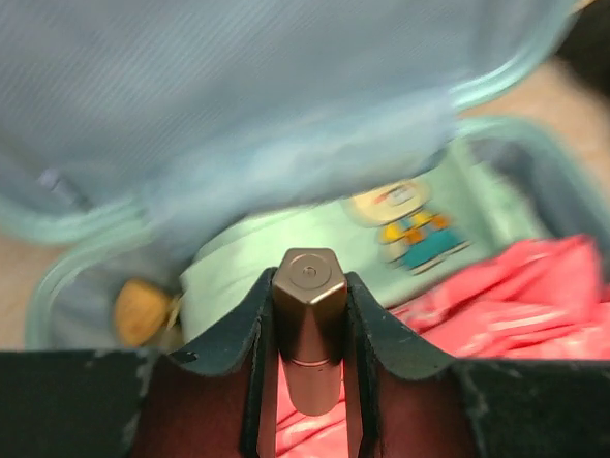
Find the distance between pixel x=94, y=116 and the camera. That's 9.6 inches.
Depth-wise, pixel x=57, y=450 or pixel x=175, y=35: which comes first? Pixel x=57, y=450 is closest.
Pick the farther one: pixel x=278, y=302 or pixel x=225, y=19. Pixel x=225, y=19 sits farther back.
How far from the camera would you say pixel x=339, y=241 is? I'd say 12.1 inches.
If I'm looking through this camera, how far away is pixel x=240, y=329? 3.6 inches, roughly.
Roughly how far is pixel x=339, y=241 from pixel x=175, y=35 in the actual scene? 6.9 inches or so.
